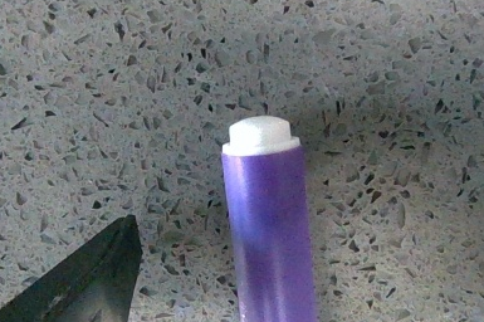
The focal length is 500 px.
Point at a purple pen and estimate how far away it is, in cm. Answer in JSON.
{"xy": [262, 156], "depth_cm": 9.1}
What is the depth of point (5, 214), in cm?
10.5
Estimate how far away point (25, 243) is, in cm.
10.6
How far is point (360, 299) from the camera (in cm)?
10.4
